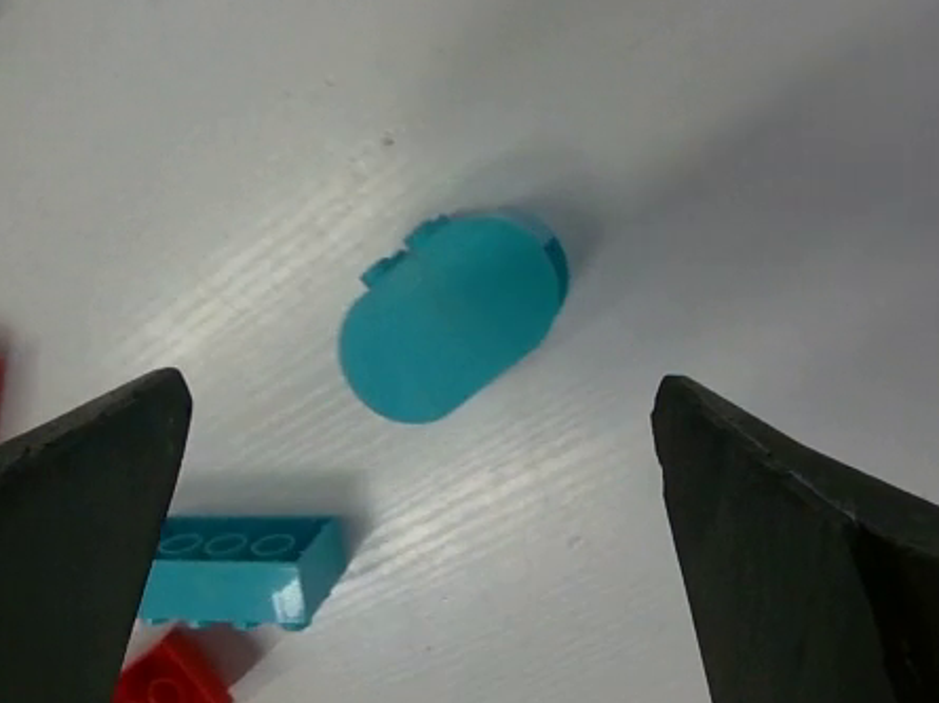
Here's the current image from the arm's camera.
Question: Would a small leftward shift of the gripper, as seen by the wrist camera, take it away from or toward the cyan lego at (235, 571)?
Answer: Toward.

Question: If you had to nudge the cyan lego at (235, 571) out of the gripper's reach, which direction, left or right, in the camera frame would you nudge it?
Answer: Left.

